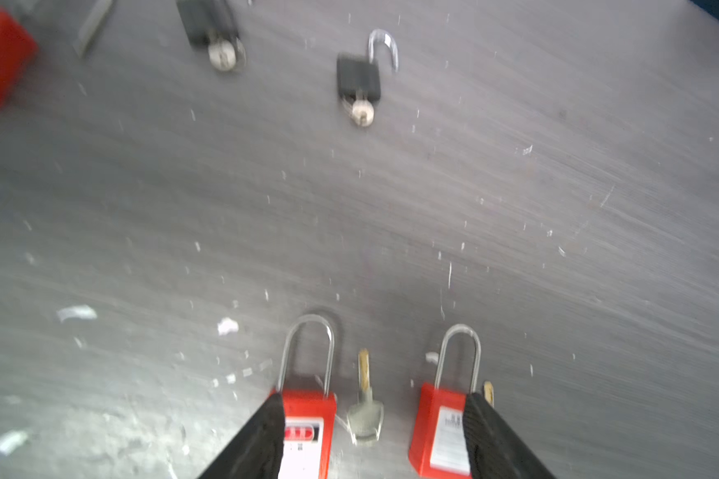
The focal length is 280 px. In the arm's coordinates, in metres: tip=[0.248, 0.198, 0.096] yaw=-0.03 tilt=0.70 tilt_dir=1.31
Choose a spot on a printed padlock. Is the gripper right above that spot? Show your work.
Printed padlock: at (311, 407)
Going straight down, the gripper lands at: (347, 361)
Offset right in the image ~ -0.021 m
Offset up in the image ~ -0.019 m
Image right, in the arm's axes = (cos(yaw), sin(yaw)) = (cos(-0.03), sin(-0.03)) = (1.000, -0.030)
Image up, in the arm's axes = (-sin(yaw), cos(yaw)) = (0.030, 1.000)
Move = offset right * image right + offset up * image up = -0.021 * (1.000, -0.030) + (-0.019) * (0.030, 1.000) = (-0.022, -0.018) m
Target = tip + move = (0.248, 0.198) + (-0.022, -0.018) = (0.226, 0.180) m
Distance to move = sqrt((-0.022)**2 + (-0.018)**2) = 0.028 m
Lined up (within 0.02 m)? 0.028 >= 0.02, so no
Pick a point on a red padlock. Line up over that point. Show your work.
Red padlock: at (437, 452)
Going straight down, the gripper lands at: (347, 361)
Offset right in the image ~ 0.053 m
Offset up in the image ~ -0.047 m
Image right, in the arm's axes = (cos(yaw), sin(yaw)) = (cos(-0.03), sin(-0.03)) = (1.000, -0.030)
Image up, in the arm's axes = (-sin(yaw), cos(yaw)) = (0.030, 1.000)
Move = offset right * image right + offset up * image up = 0.053 * (1.000, -0.030) + (-0.047) * (0.030, 1.000) = (0.052, -0.049) m
Target = tip + move = (0.248, 0.198) + (0.052, -0.049) = (0.300, 0.149) m
Distance to move = sqrt(0.052**2 + (-0.049)**2) = 0.071 m
Lined up before the move (within 0.02 m)? 0.071 >= 0.02, so no
